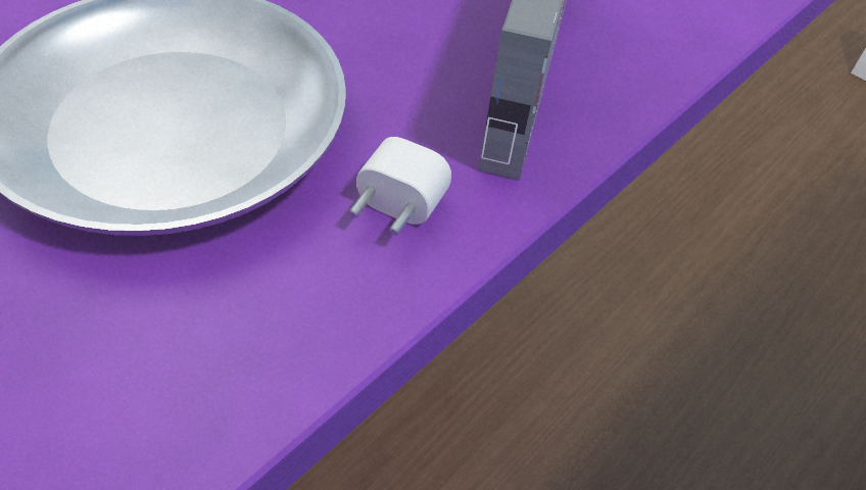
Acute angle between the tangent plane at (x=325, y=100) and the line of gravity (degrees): 50
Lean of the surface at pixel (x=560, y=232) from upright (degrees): 0
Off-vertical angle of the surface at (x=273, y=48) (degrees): 59
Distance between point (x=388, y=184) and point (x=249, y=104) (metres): 0.09
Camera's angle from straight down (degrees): 39
